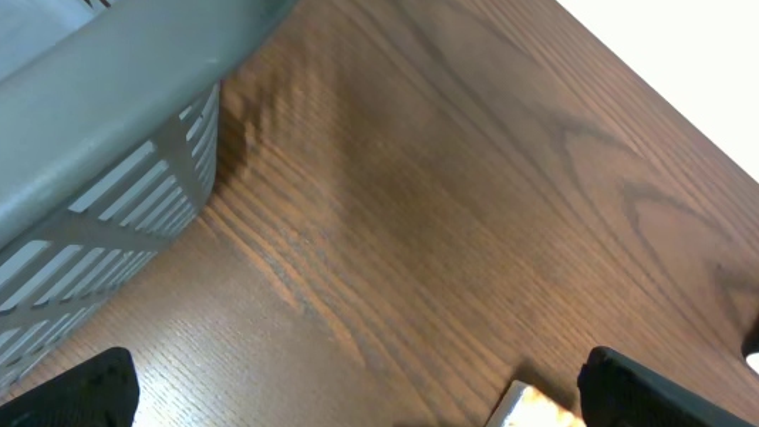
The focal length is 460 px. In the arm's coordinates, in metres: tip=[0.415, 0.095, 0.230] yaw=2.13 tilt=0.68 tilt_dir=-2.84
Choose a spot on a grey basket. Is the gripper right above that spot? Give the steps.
Grey basket: at (56, 144)
Where the gripper would land: (283, 324)
Gap right in the picture ≈ -0.055 m
Gap up in the picture ≈ 0.040 m
Picture right, in the arm's axes = (cos(yaw), sin(yaw)) = (cos(2.13), sin(2.13)) = (-0.531, 0.848)
Picture up, in the arm's axes = (-sin(yaw), cos(yaw)) = (-0.848, -0.531)
Move = gap right · picture right + gap up · picture up = -0.055 · (-0.531, 0.848) + 0.040 · (-0.848, -0.531) = (-0.005, -0.068) m
New position = tip + move = (0.415, 0.095) + (-0.005, -0.068) = (0.410, 0.027) m
Length of the move = √((-0.005)² + (-0.068)²) = 0.068 m
Lined up (within 0.02 m)? 0.068 ≥ 0.02, so no
